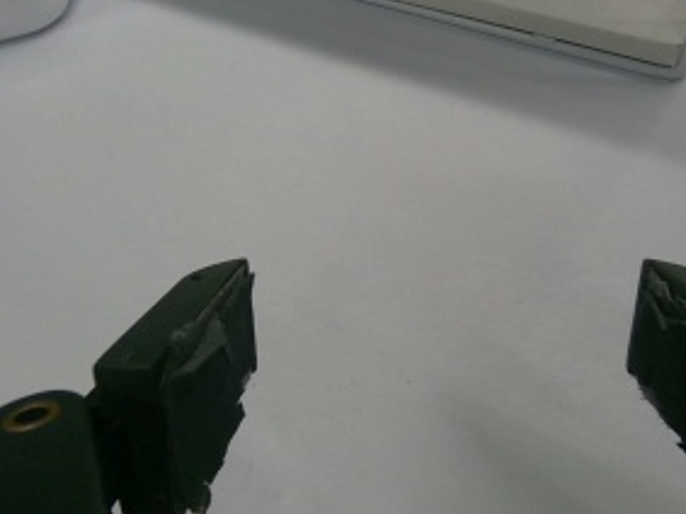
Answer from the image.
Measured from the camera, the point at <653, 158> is 18.4 cm away.
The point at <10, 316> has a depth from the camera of 20.3 cm.
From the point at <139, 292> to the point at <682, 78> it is 22.9 cm.
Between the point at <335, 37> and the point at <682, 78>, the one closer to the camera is the point at <682, 78>.
